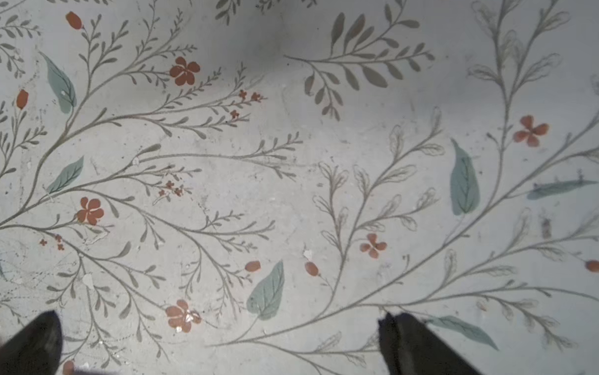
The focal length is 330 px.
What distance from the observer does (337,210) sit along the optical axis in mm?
181

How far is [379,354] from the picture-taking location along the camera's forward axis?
20.2 centimetres

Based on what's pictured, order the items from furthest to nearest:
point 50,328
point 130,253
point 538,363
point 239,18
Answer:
1. point 538,363
2. point 130,253
3. point 239,18
4. point 50,328

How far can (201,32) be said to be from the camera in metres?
0.153

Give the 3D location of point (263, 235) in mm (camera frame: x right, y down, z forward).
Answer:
(-21, 23, 180)

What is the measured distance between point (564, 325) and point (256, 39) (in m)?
0.201

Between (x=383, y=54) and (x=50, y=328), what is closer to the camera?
(x=50, y=328)

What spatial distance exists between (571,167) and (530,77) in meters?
0.045

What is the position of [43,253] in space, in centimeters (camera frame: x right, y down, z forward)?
(-14.5, 3.6, 17.1)

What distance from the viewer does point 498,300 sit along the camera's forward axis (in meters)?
0.199

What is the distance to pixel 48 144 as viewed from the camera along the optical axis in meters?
0.157

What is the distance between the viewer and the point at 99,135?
6.25 inches

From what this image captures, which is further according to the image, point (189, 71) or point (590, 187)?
point (590, 187)

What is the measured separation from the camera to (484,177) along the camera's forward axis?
7.24 inches

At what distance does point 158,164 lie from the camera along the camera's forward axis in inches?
6.52

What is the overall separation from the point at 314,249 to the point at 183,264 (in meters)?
0.071

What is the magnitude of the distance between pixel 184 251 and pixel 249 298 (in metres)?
0.043

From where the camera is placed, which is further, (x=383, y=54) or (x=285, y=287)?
(x=285, y=287)

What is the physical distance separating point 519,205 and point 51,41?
0.810 feet

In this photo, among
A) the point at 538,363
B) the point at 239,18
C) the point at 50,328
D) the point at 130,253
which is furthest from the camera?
the point at 538,363

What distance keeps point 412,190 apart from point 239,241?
0.091m

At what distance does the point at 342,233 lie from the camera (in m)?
0.184

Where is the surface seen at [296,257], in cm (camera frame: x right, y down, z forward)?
(-0.4, 3.4, 18.5)
